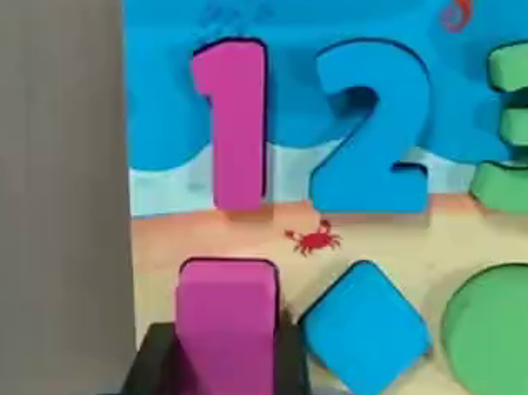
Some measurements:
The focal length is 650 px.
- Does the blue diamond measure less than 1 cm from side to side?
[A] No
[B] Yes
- [A]
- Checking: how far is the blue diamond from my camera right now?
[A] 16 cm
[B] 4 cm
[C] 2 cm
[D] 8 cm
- [A]
